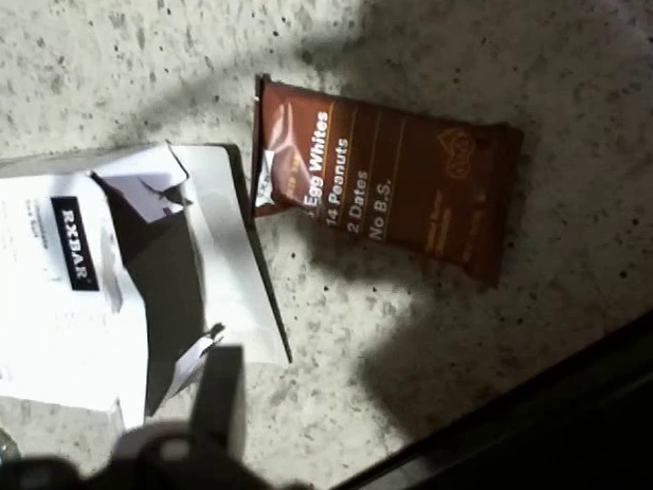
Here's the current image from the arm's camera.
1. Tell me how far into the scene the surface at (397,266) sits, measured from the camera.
35.1 cm
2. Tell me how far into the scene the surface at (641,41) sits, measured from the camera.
28.2 cm
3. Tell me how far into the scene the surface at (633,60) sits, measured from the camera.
28.5 cm
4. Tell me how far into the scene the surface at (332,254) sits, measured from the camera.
36.6 cm
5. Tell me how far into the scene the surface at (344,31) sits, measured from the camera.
33.0 cm
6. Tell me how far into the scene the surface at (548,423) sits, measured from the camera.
29.4 cm
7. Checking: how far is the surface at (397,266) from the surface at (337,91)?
8.1 cm
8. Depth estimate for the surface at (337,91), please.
34.0 cm
